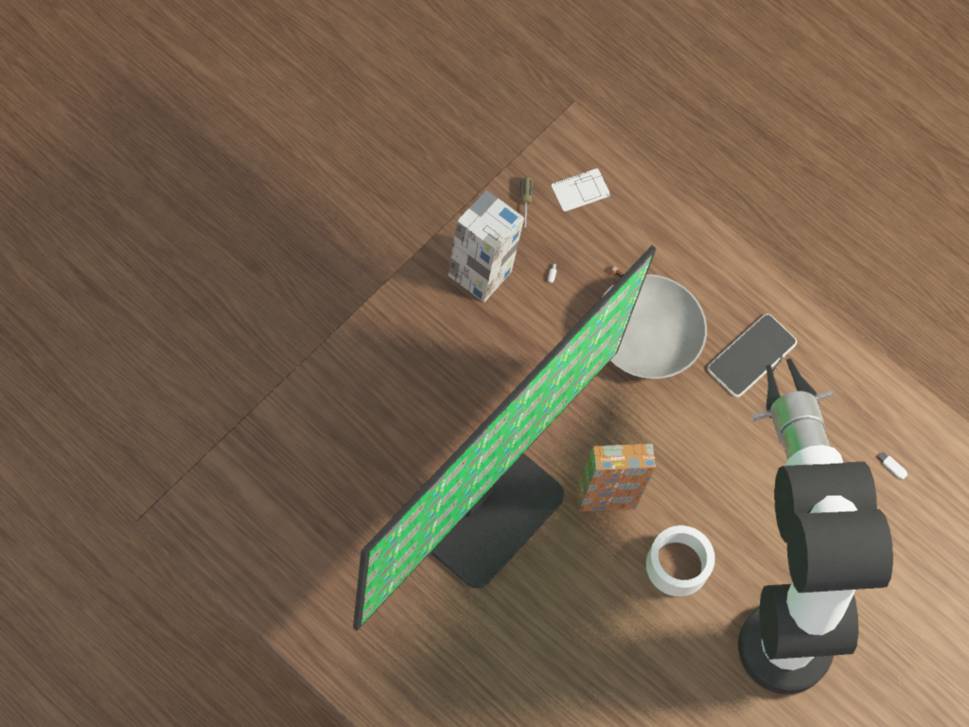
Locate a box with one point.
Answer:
(615, 477)

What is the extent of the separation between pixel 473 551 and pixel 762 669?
0.47m

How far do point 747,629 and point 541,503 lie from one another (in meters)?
0.37

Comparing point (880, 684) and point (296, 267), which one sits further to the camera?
point (296, 267)

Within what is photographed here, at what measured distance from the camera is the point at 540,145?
3.45 meters

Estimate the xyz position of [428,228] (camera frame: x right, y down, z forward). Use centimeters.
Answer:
(-11.6, -27.8, 424.6)

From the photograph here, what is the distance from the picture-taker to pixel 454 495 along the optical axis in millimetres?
2883

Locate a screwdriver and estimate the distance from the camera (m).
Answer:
(526,194), 3.391 m

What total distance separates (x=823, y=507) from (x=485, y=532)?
22.60 inches

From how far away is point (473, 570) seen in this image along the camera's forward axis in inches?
123.80

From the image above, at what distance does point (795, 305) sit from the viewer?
3.38 m

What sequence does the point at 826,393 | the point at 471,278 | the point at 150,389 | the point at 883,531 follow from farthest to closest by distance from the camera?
the point at 150,389 → the point at 471,278 → the point at 826,393 → the point at 883,531

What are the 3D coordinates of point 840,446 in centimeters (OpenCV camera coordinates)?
(56.8, 13.2, 328.8)

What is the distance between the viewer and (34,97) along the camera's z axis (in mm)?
4284

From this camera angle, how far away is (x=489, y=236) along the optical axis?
3.16 m

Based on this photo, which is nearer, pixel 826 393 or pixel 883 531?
pixel 883 531

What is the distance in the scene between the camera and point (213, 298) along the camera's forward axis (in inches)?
163.13

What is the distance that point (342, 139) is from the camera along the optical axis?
4309 mm

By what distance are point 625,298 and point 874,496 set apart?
0.44m
